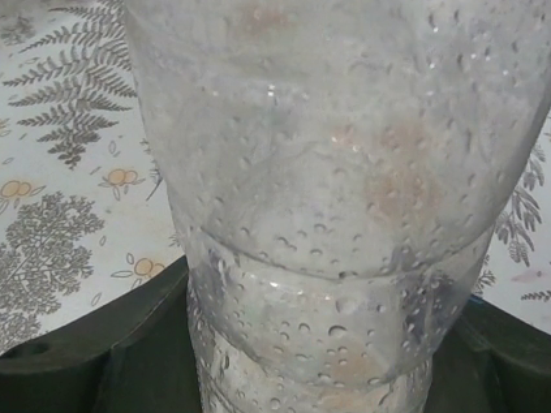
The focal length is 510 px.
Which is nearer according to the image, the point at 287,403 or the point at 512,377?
the point at 512,377

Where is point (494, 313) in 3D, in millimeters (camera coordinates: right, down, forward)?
(40, 20, 92)

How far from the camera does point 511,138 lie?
6.1cm

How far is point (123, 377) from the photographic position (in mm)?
77

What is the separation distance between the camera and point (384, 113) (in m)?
0.053

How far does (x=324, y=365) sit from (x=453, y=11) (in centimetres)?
5.3

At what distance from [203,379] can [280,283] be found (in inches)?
2.06

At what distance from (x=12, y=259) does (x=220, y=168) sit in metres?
0.256

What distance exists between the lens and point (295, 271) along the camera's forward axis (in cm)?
6.6

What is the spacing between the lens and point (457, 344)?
0.083 metres

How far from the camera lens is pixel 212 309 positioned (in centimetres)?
8.5

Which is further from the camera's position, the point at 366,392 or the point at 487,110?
the point at 366,392

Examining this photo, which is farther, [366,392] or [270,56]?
[366,392]

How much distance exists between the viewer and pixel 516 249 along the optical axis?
26.9 cm

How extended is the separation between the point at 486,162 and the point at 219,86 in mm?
33

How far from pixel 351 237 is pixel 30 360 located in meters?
0.044

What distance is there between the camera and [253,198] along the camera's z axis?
61mm

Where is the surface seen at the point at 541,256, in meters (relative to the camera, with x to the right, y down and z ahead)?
(0.144, 0.027, 0.267)

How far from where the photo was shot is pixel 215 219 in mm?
68

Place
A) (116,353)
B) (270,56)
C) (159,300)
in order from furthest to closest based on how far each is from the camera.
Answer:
(159,300) → (116,353) → (270,56)

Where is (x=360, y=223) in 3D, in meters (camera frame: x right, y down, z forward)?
(0.010, 0.002, 0.060)

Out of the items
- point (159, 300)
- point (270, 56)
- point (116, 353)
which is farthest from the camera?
point (159, 300)

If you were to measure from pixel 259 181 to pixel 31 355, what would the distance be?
0.138 ft
